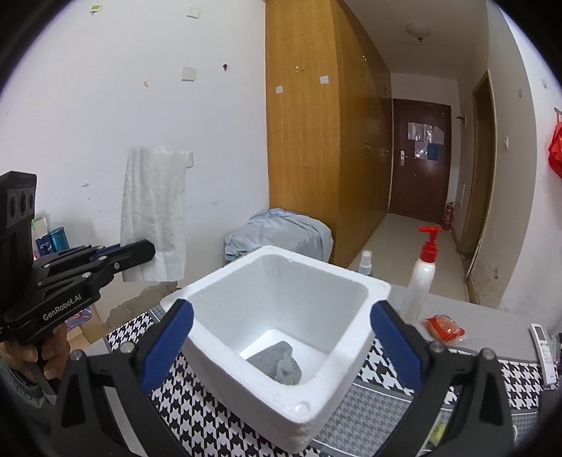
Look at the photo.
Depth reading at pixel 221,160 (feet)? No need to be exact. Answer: 4 feet
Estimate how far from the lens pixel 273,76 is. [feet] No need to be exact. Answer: 4 feet
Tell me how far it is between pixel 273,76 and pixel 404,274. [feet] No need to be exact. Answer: 7 feet
